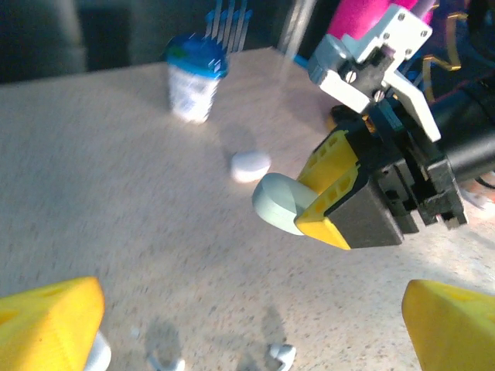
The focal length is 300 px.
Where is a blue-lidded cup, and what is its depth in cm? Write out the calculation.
Position in the image: (196, 59)
Opposite edges: (193, 34), (202, 122)
Size in pixels = √((202 - 193)² + (122 - 34)²) = 88 px
Physical size ≈ 13.2 cm
Distance from the camera = focal length · physical size / size in pixels = 300 · 13.2 / 88 = 45.0 cm
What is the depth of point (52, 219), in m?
0.31
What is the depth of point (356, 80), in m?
0.16
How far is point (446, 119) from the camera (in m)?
0.18
